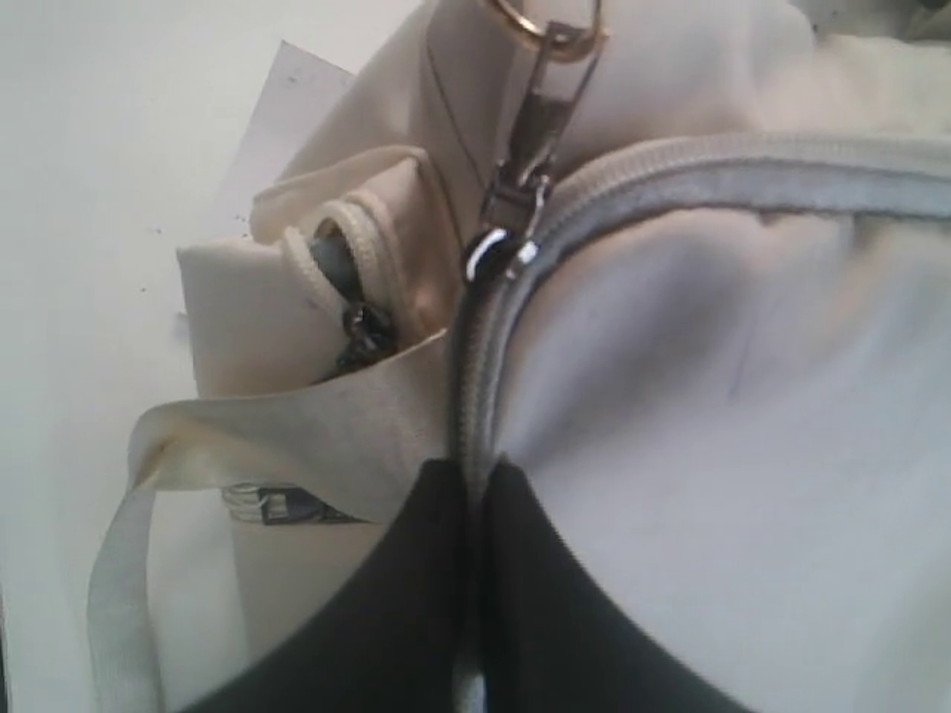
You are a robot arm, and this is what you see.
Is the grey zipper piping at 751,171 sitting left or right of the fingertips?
right
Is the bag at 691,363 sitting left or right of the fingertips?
right
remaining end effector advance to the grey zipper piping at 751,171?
~1.4 centimeters
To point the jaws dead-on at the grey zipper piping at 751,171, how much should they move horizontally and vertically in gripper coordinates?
right: 4.4 centimeters; up: 5.4 centimeters
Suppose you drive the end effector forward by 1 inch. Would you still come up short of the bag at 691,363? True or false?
false
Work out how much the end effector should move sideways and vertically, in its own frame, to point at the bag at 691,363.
right: 3.8 centimeters; up: 2.2 centimeters
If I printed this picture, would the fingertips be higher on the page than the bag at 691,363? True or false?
false
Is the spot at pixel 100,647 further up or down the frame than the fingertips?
down
